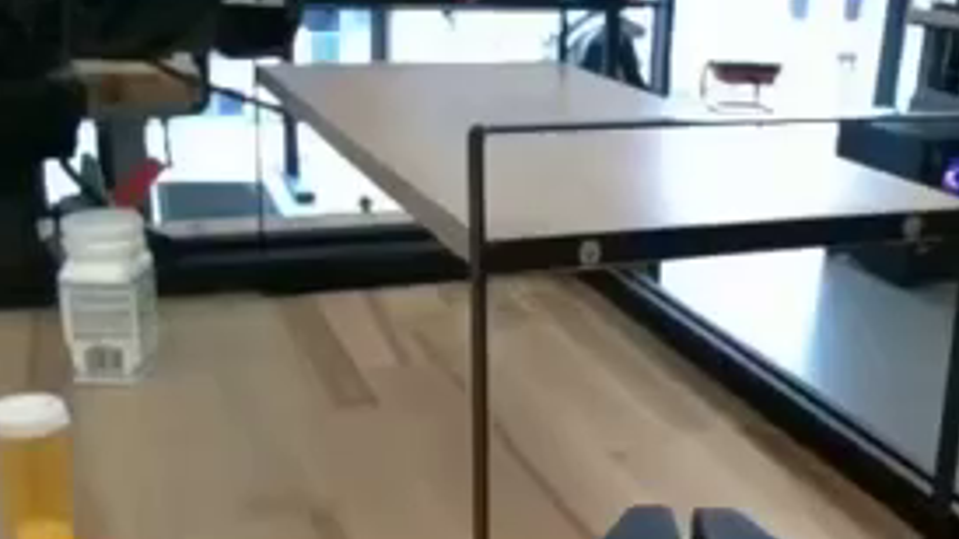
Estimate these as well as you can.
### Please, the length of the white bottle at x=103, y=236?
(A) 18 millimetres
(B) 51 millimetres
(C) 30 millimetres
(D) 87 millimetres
D

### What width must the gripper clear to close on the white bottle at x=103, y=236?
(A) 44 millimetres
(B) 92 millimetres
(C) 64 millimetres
A

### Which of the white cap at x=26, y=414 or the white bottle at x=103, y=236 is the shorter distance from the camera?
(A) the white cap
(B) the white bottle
A

